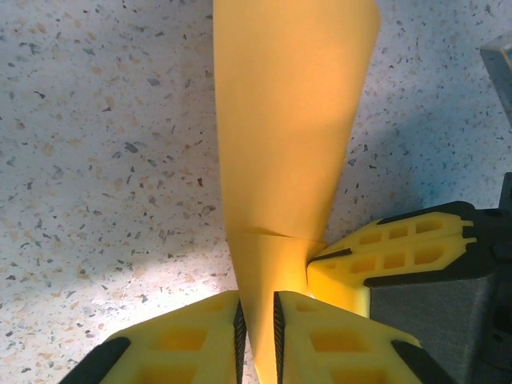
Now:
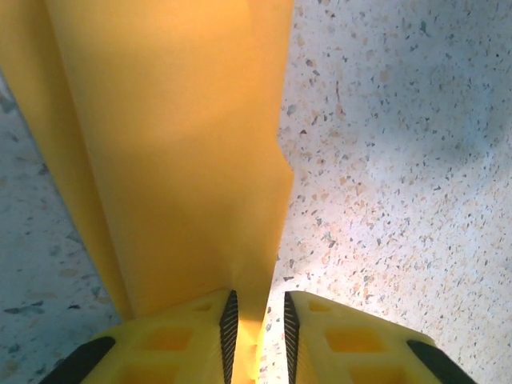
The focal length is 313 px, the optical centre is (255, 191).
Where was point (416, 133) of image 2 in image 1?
[480, 87]
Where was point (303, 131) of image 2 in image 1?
[391, 66]
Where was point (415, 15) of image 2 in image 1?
out of view
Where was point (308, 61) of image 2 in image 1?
[398, 21]
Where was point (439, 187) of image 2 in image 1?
[502, 138]
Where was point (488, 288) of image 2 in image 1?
out of view
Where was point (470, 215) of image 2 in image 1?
out of view
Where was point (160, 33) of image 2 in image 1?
out of view
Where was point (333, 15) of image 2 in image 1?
out of view
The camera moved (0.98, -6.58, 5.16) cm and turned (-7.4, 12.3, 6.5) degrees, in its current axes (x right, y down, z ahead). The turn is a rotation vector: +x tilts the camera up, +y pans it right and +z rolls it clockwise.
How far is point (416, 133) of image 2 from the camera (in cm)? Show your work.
Match in image 1: (480, 87)
Lens distortion: small
Without the rotation = (480, 87) rotated by (7.4, -12.3, -6.5) degrees = (385, 35)
Disparity in y = 35 - 133 = -98 px
Pixels from centre = 35 - 191 = -156 px
Depth = (focal length × move down - pixels from centre × move ahead) / disparity = (313 × (-6.58) - (-156) × 5.16) / (-98) = (-2059.54 - (-804.96)) / (-98) = -1254.58 / (-98) = 12.8 cm
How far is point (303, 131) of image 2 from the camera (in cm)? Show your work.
Match in image 1: (391, 66)
Lens distortion: small
Without the rotation = (391, 66) rotated by (7.4, -12.3, -6.5) degrees = (306, 15)
Disparity in y = 15 - 131 = -116 px
Pixels from centre = 15 - 191 = -176 px
Depth = (focal length × move down - pixels from centre × move ahead) / disparity = (313 × (-6.58) - (-176) × 5.16) / (-116) = (-2059.54 - (-908.16)) / (-116) = -1151.38 / (-116) = 9.9 cm
